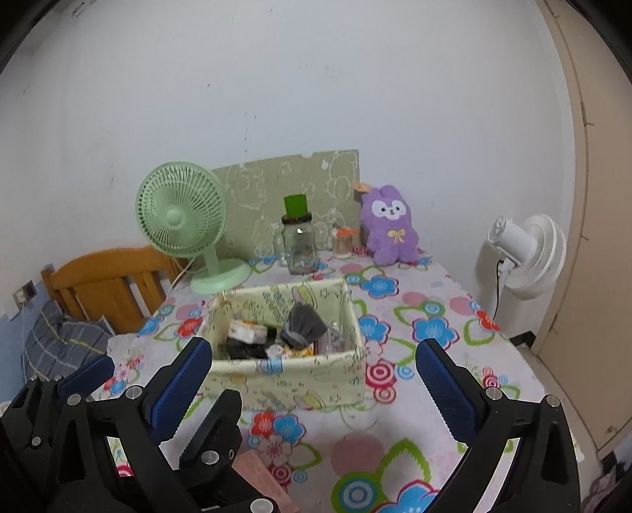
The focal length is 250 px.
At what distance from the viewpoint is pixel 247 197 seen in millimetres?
666

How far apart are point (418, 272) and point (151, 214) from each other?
616 mm

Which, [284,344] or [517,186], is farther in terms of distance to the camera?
[517,186]

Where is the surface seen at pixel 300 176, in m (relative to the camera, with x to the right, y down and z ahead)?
(-0.042, -0.219, 0.653)

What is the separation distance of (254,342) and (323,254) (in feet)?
1.44

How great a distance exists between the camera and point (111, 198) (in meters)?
0.61

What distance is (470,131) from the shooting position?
0.60 meters

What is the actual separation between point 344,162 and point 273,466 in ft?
2.21

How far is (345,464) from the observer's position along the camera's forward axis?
7.42 inches

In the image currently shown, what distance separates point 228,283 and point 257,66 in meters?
0.60

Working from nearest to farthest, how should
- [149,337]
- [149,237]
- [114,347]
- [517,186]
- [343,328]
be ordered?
1. [343,328]
2. [149,337]
3. [149,237]
4. [114,347]
5. [517,186]

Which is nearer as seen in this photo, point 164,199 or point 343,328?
point 343,328

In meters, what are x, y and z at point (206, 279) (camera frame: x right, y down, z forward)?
(-0.281, 0.057, 0.589)

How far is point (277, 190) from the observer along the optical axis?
663mm

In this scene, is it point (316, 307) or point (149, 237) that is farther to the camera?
point (149, 237)

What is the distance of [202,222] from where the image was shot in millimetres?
464

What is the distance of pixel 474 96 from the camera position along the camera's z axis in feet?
1.80

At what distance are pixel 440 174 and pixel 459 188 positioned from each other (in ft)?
0.29

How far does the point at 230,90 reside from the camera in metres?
0.54

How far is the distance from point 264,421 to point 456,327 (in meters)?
0.33

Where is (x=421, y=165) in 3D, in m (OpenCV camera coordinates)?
(0.310, -0.272, 0.647)

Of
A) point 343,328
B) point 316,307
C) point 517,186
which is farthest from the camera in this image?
point 517,186

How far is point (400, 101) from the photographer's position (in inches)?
22.49
